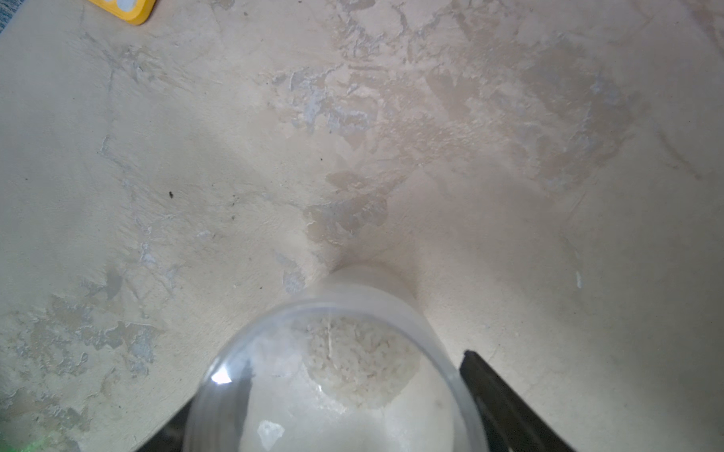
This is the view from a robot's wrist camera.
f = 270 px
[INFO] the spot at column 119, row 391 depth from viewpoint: 19.4 cm
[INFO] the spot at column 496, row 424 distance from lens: 7.6 cm
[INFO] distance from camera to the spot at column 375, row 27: 18.7 cm
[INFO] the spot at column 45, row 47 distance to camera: 21.5 cm
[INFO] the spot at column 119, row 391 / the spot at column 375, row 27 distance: 30.6 cm
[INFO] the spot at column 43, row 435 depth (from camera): 19.9 cm
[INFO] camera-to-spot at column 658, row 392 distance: 15.9 cm
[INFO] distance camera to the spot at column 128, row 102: 20.4 cm
